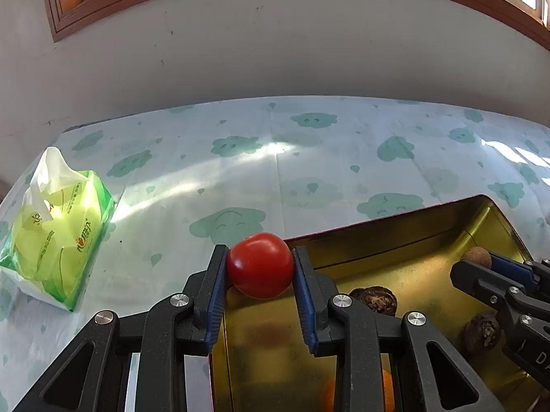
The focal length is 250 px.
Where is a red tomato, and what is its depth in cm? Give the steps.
Position in the image: (261, 263)
Edge pixels: (232, 284), (289, 250)
Span in the image = √((289 − 232)² + (284 − 250)²) = 66 px
Actual span ≈ 2.9 cm
Distance from the camera = focal length × actual span ÷ span in the image = 250 × 2.9 ÷ 66 = 11.0 cm
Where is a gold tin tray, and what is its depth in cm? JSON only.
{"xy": [268, 382], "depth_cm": 12.5}
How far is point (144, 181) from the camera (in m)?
0.282
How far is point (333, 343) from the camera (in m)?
0.066
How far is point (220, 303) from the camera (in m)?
0.086
